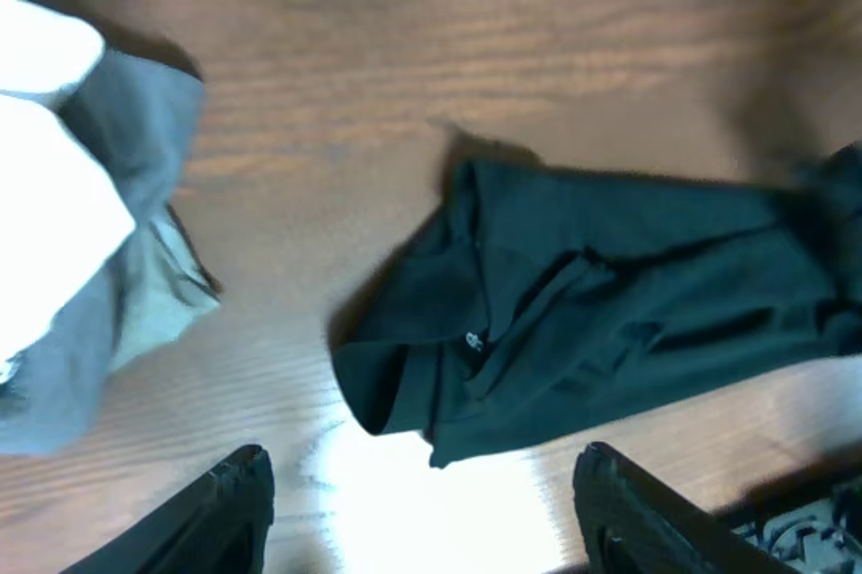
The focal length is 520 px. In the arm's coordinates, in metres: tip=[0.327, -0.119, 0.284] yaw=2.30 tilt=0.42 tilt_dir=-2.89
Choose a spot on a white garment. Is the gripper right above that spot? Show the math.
White garment: pixel (23, 224)
Where the gripper would land: (342, 298)
Error right in the image ≈ -0.144 m
Error up in the image ≈ 0.049 m
Image right, in the arm's axes = (cos(yaw), sin(yaw)) = (cos(2.30), sin(2.30)) = (-0.666, 0.746)
Image up, in the arm's axes = (-sin(yaw), cos(yaw)) = (-0.746, -0.666)
Move = error right · image right + error up · image up = -0.144 · (-0.666, 0.746) + 0.049 · (-0.746, -0.666) = (0.059, -0.140) m
Goal = tip + move = (0.327, -0.119) + (0.059, -0.140) = (0.386, -0.259) m
Length of the move = √(0.059² + (-0.140)²) = 0.152 m
Lined up (within 0.02 m)? 0.152 ≥ 0.02, so no
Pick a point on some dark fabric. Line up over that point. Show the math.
Dark fabric: pixel (593, 294)
Where the gripper would land: (342, 298)
Error right in the image ≈ 0.178 m
Error up in the image ≈ 0.006 m
Image right, in the arm's axes = (cos(yaw), sin(yaw)) = (cos(2.30), sin(2.30)) = (-0.666, 0.746)
Image up, in the arm's axes = (-sin(yaw), cos(yaw)) = (-0.746, -0.666)
Move = error right · image right + error up · image up = 0.178 · (-0.666, 0.746) + 0.006 · (-0.746, -0.666) = (-0.123, 0.129) m
Goal = tip + move = (0.327, -0.119) + (-0.123, 0.129) = (0.204, 0.010) m
Length of the move = √((-0.123)² + 0.129²) = 0.178 m
Lined up to begin with (within 0.02 m)? 0.178 ≥ 0.02, so no
